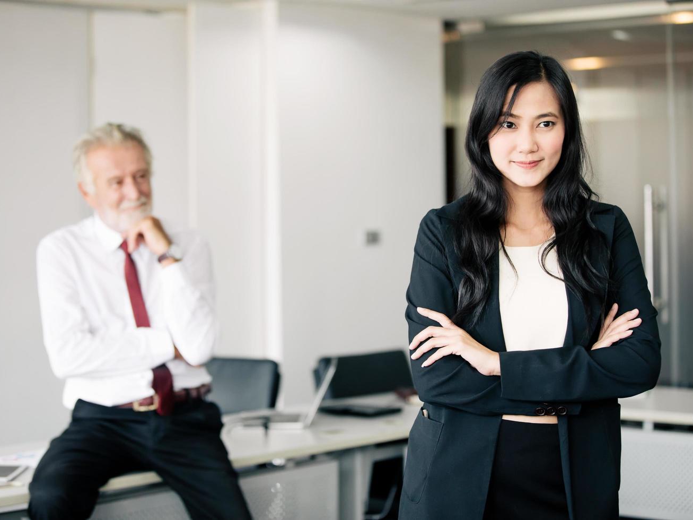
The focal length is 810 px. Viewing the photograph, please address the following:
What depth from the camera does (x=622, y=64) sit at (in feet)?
19.7

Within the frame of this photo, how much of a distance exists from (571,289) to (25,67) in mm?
4496

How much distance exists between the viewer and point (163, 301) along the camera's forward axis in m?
2.99

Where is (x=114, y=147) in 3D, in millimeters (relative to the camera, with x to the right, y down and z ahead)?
(-882, -429, 3069)

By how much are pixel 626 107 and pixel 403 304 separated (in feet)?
7.23

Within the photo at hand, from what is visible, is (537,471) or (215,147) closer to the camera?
(537,471)

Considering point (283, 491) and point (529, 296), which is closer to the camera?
point (529, 296)

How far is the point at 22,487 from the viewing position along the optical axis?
2.41 metres

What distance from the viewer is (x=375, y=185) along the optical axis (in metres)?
6.08

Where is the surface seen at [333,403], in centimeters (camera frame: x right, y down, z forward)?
(-6, 64, 361)

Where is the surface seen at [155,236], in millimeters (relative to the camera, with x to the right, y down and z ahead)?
(-708, -88, 2990)

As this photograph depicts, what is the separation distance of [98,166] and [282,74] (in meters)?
2.82

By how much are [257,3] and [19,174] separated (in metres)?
2.01

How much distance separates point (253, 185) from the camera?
18.9 ft

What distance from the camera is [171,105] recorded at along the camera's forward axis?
5640 millimetres

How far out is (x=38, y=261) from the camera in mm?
2961

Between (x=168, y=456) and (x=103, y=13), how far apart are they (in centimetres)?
378

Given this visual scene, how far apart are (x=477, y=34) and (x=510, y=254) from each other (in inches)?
194

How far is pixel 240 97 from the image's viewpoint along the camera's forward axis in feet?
18.7

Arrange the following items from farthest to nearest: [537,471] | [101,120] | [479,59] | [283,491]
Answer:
[479,59] → [101,120] → [283,491] → [537,471]

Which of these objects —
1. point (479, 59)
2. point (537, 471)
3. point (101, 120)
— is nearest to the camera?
point (537, 471)

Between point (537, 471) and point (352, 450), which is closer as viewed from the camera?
point (537, 471)

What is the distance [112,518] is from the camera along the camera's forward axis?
2.56 metres
